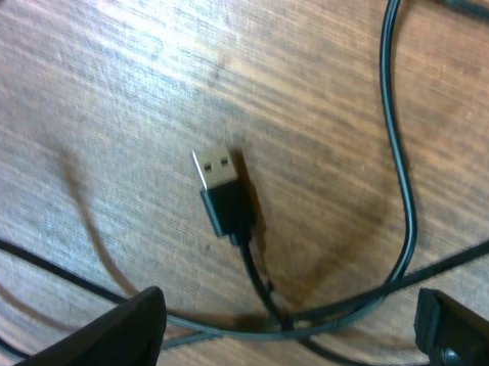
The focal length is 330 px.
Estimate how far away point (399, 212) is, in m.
0.111
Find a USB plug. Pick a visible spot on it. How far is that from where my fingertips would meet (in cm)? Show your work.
Where the fingertips would meet: pixel (294, 305), depth ~ 9.5 cm
USB plug: pixel (227, 200), depth ~ 11.2 cm
Forward = object depth - fingertip depth = 11.2 - 9.5 = 1.7 cm
Right of the fingertips ~ -2.3 cm
Down from the fingertips ~ -2.9 cm
Straight-line distance = sqrt(forward**2 + right**2 + down**2) = sqrt(1.7**2 + (-2.3)**2 + (-2.9)**2) = 4.1 cm
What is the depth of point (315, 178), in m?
0.114
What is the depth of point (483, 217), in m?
0.108
